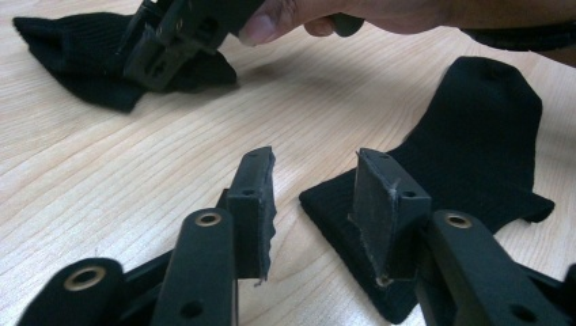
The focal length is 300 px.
1. Estimate the distance between the camera and the spot at 442,258. Report lengths in millimeters. No need to be exact. Digits only.
63
2. Is the spot at 19,174 further away from the camera than the spot at 518,228?
No.
3. How far from the camera would you say the spot at 288,265 is, in millimeters? No need to be exact. Digits only.
136
4. From the camera's point of view, which is nearer: the spot at 69,82 or the spot at 351,299?
spot at 351,299
